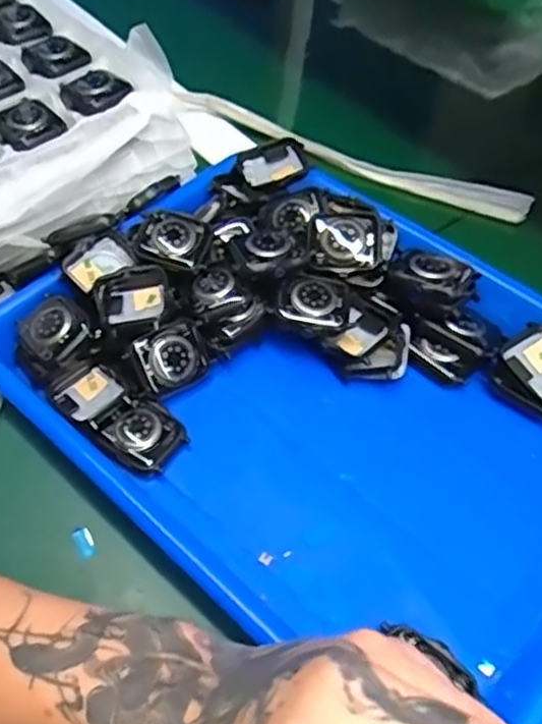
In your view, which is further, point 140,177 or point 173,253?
point 140,177

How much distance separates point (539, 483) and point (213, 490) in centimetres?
16.6

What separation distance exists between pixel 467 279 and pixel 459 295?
0.59 inches

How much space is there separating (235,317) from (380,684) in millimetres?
248

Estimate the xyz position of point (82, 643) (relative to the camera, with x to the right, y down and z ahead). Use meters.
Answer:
(-0.067, 0.101, 0.237)

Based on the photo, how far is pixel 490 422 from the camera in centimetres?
38.4

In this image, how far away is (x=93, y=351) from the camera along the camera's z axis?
38.9 cm

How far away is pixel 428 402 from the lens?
0.390 metres

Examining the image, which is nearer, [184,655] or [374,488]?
[184,655]

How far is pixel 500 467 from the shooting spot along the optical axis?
0.370 metres

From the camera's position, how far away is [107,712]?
8.55 inches

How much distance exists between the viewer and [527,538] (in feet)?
1.142

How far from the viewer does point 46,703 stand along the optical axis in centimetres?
22.3

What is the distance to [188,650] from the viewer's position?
0.763 ft

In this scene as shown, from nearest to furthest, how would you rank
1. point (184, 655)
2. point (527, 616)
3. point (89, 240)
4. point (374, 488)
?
1. point (184, 655)
2. point (527, 616)
3. point (374, 488)
4. point (89, 240)

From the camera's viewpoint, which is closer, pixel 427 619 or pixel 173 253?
pixel 427 619

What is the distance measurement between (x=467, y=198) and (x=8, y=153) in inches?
11.92

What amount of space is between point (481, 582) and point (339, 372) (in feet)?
0.429

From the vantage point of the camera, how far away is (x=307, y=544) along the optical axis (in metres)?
0.350

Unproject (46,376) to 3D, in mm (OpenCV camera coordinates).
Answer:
(-124, 8, 373)

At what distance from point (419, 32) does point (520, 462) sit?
0.711 metres

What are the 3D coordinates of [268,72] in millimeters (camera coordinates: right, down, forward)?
(-7, -411, 1033)

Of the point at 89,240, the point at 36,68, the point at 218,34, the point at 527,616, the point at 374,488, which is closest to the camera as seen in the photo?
the point at 527,616
